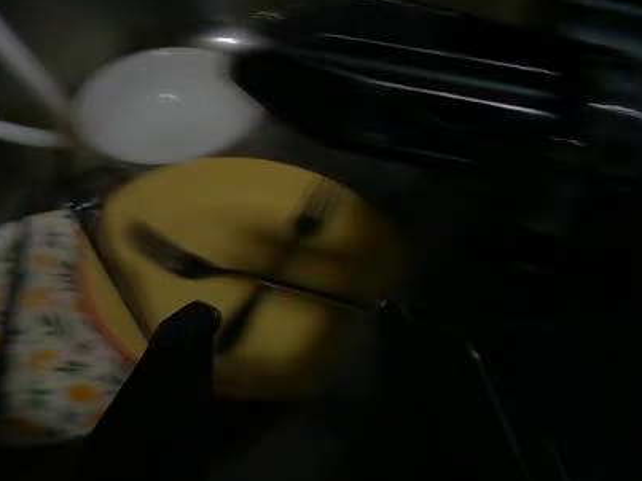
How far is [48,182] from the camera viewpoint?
0.48 metres

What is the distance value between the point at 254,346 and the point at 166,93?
240 mm

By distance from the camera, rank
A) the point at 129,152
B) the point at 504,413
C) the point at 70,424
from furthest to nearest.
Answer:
1. the point at 129,152
2. the point at 70,424
3. the point at 504,413

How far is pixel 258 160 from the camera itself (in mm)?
466

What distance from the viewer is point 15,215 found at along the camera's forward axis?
448mm

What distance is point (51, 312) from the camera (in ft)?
1.28

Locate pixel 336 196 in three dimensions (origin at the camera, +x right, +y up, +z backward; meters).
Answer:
(0.011, 0.030, -0.456)

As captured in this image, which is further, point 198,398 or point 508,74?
point 508,74

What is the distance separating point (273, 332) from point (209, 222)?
3.77 inches

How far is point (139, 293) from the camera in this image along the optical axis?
1.273ft

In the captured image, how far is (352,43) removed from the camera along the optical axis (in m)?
0.13

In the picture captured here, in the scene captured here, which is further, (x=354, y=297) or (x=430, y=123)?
(x=354, y=297)

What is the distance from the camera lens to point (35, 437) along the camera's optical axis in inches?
13.25

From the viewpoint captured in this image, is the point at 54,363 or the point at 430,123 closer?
the point at 430,123

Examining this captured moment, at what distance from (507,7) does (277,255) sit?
0.27 m

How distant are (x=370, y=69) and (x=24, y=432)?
0.30m

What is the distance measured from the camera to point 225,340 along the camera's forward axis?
0.38 metres

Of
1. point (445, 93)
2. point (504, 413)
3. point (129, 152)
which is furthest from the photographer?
point (129, 152)

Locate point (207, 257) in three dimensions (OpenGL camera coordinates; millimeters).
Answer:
(-75, -12, -419)

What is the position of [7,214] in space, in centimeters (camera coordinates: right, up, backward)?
(-22.9, 1.8, -44.7)

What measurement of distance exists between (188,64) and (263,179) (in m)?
0.14

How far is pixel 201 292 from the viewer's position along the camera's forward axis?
0.40 m

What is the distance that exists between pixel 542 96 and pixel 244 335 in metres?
0.29
